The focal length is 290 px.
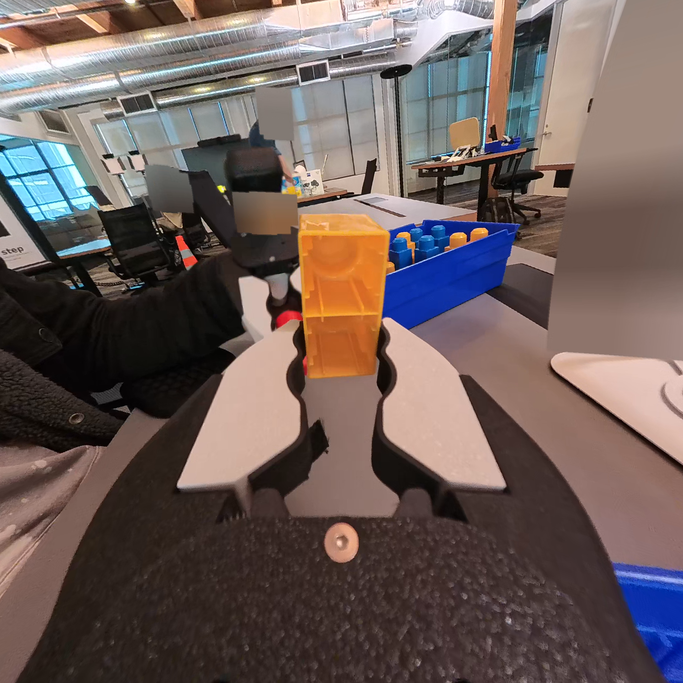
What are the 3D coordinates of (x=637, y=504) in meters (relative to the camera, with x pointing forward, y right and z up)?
(0.192, 0.198, -0.110)

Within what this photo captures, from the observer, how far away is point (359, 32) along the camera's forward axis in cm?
443.8

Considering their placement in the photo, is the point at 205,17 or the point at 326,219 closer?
the point at 326,219

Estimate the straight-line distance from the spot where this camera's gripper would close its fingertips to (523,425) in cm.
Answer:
21.9

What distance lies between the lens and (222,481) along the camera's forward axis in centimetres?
6.3

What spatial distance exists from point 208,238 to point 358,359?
4915 millimetres

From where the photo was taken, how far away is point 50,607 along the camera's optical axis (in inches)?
7.78

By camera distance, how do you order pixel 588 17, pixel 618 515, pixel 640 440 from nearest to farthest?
pixel 618 515
pixel 640 440
pixel 588 17

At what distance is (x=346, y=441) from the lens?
278mm

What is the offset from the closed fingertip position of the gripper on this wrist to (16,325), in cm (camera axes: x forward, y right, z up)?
(14.9, -33.3, 0.8)

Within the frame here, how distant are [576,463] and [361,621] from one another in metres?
0.261

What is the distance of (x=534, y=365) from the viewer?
0.325 metres

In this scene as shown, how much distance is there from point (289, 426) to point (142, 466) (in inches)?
1.33

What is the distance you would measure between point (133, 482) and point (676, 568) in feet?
0.899

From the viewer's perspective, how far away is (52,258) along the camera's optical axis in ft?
2.309

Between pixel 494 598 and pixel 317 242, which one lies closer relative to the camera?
pixel 494 598

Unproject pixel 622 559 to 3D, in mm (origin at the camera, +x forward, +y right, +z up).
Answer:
(170, 167, -129)

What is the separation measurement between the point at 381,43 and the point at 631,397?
682.1 cm

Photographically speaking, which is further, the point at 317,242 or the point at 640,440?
the point at 640,440

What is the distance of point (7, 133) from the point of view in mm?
4364

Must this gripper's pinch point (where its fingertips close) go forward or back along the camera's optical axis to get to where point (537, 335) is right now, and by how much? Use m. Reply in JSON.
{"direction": "forward", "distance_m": 0.227}

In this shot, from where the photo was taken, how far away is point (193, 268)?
36.7cm

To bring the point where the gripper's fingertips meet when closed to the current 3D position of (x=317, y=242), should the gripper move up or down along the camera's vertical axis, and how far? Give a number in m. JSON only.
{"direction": "up", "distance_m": 0.026}

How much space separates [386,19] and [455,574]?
6667mm

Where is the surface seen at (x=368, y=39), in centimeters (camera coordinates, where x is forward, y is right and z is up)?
(451.5, 42.3, 475.5)

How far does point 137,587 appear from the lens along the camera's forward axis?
4.4 centimetres

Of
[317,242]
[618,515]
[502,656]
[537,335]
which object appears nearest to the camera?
[502,656]
